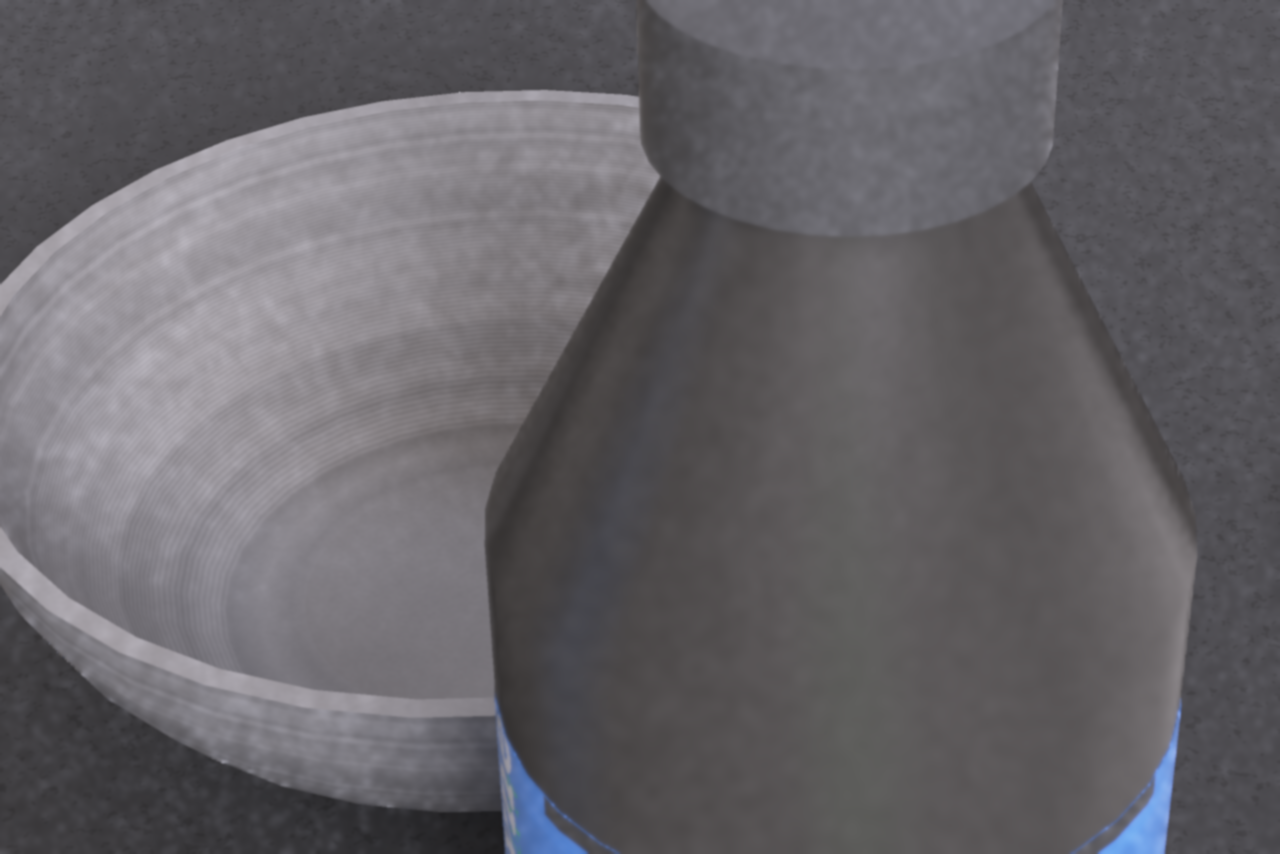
Input: I'm trying to figure out how much farther back the spot at pixel (414, 624) is than the spot at pixel (698, 437). Any idea?
Output: 18.0 centimetres.
Input: Looking at this photo, what's the depth of the spot at pixel (766, 506)?
Output: 20.4 centimetres.
Input: Can you tell how far the spot at pixel (528, 84) is from the camera?
Output: 51.3 centimetres.
